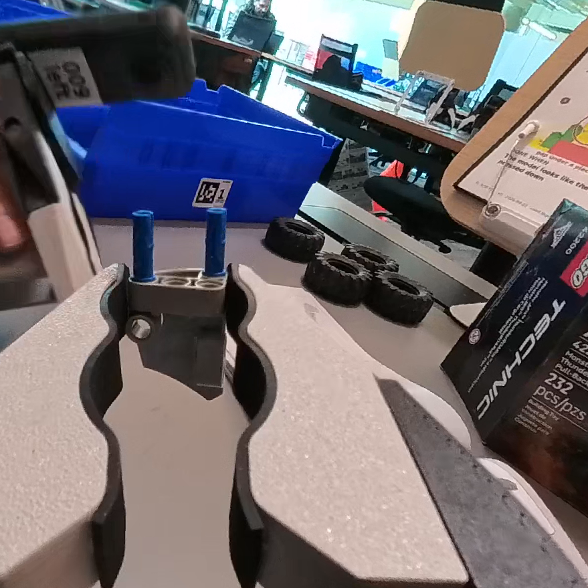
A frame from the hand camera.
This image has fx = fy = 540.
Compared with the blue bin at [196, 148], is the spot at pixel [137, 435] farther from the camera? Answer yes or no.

No

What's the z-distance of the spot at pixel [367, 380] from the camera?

9.8 centimetres

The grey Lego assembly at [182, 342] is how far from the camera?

13.1 centimetres

